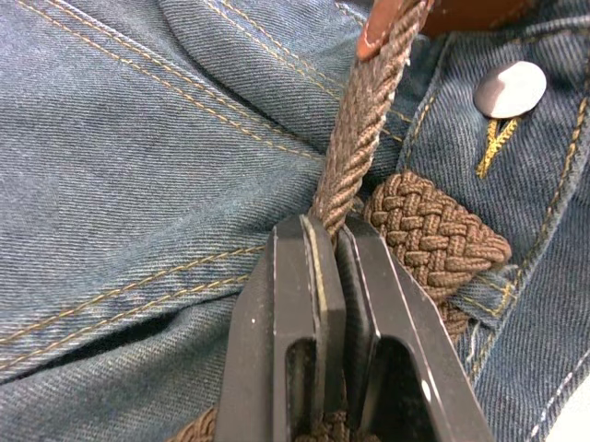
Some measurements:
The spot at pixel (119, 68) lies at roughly 10.9 cm from the camera.
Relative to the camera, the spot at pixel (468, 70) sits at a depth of 9.8 cm.
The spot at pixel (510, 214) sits 8.7 cm from the camera.
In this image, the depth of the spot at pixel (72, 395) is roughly 6.9 cm.
